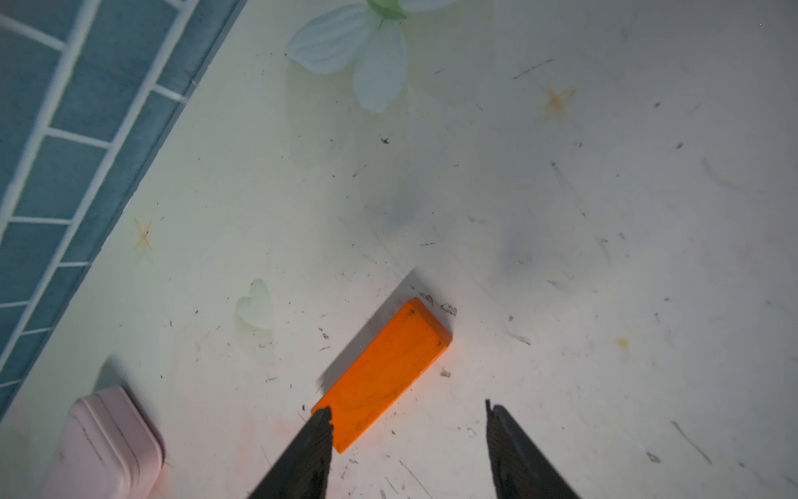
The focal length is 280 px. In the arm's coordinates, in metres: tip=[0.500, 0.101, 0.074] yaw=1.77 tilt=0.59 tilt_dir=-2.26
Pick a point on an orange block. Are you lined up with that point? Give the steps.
Orange block: pixel (414, 338)
Where the gripper would land: (446, 362)
Error right in the image ≈ -0.013 m
Error up in the image ≈ 0.013 m
Image right, in the arm's axes = (cos(yaw), sin(yaw)) = (cos(1.77), sin(1.77)) = (-0.198, 0.980)
Image up, in the arm's axes = (-sin(yaw), cos(yaw)) = (-0.980, -0.198)
Move = error right × image right + error up × image up = -0.013 × (-0.198, 0.980) + 0.013 × (-0.980, -0.198) = (-0.010, -0.015) m
Goal = tip + move = (0.500, 0.101) + (-0.010, -0.015) = (0.490, 0.086) m
Length of the move = √((-0.010)² + (-0.015)²) = 0.018 m
Lined up (within 0.02 m)? 0.018 < 0.02, so yes
